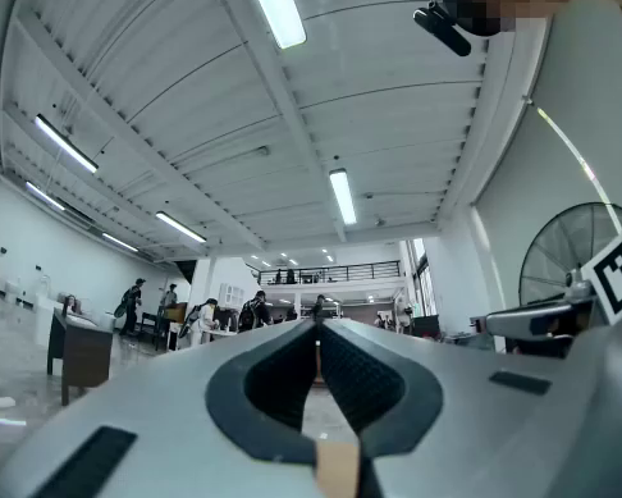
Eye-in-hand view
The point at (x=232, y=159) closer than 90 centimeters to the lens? no
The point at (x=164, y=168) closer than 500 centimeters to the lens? yes
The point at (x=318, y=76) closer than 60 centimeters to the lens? no
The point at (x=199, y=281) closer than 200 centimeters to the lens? no
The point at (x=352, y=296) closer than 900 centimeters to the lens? yes
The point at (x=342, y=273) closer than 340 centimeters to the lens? no
